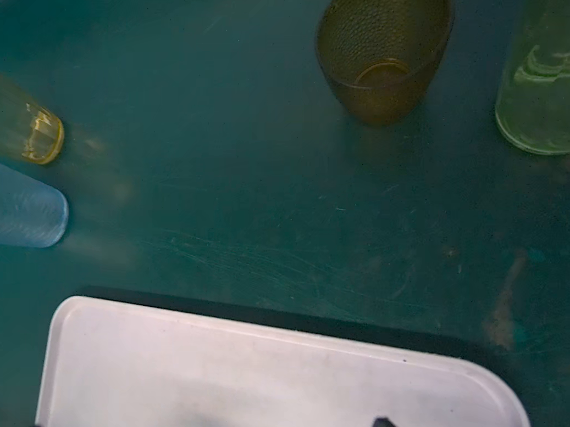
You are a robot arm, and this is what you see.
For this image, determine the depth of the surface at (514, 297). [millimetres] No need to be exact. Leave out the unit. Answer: 265
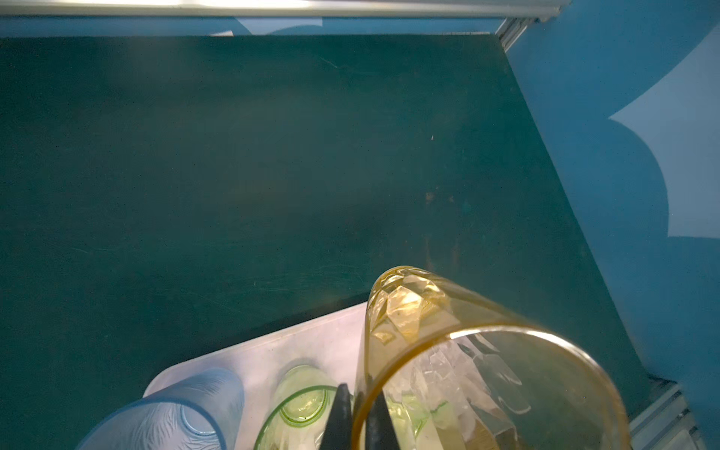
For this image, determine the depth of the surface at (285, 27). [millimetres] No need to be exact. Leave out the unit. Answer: 386
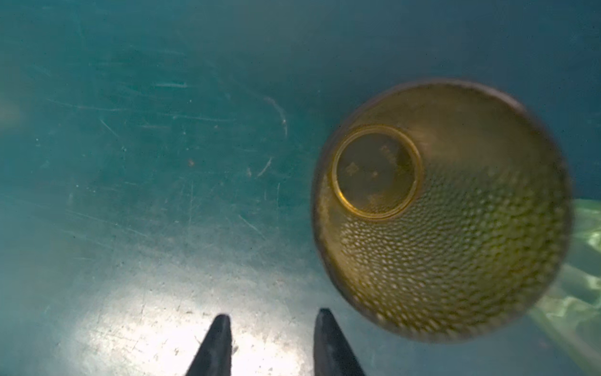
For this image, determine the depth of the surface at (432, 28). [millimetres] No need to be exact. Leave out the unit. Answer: 166
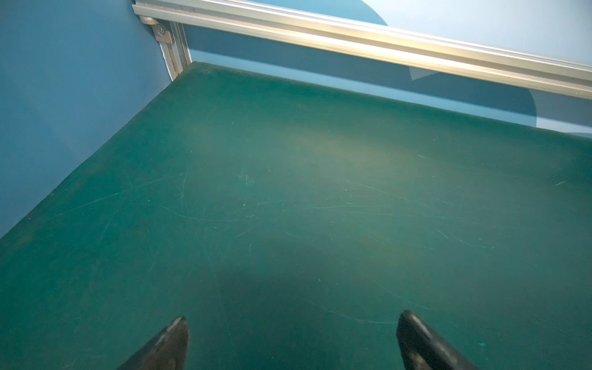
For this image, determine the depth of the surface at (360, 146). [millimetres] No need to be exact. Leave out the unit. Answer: 277
